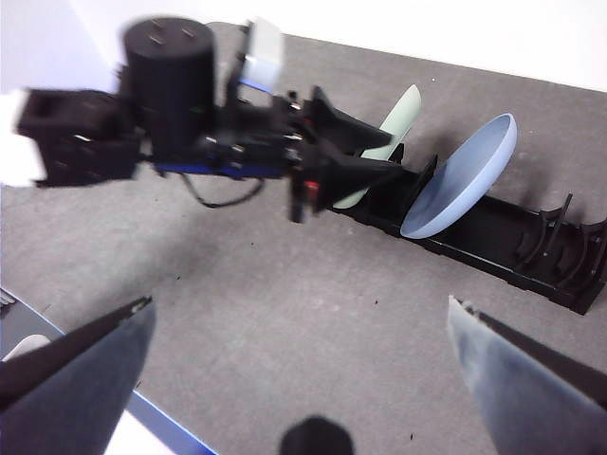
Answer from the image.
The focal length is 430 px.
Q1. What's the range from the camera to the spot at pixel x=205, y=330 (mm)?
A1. 586 mm.

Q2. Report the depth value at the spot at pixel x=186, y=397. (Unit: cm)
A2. 53.6 cm.

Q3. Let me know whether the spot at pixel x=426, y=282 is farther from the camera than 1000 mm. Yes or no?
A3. No.

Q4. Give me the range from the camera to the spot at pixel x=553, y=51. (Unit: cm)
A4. 70.9 cm.

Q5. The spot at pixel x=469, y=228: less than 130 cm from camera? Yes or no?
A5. Yes.

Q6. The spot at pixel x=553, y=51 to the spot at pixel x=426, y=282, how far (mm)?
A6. 460 mm.

